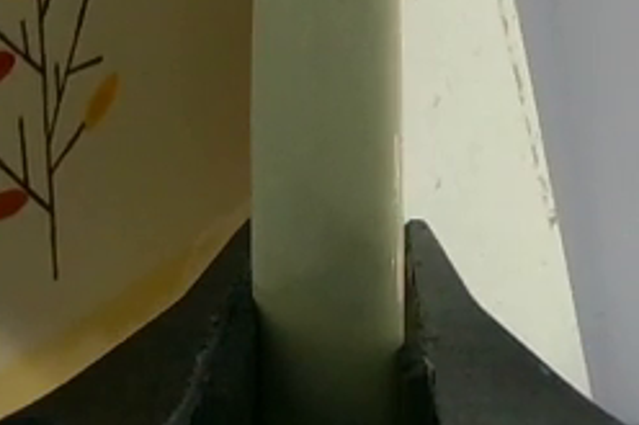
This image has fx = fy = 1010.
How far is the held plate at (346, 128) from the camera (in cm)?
11.0
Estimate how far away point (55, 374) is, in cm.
21.3
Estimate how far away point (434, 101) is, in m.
0.47
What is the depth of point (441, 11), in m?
0.46
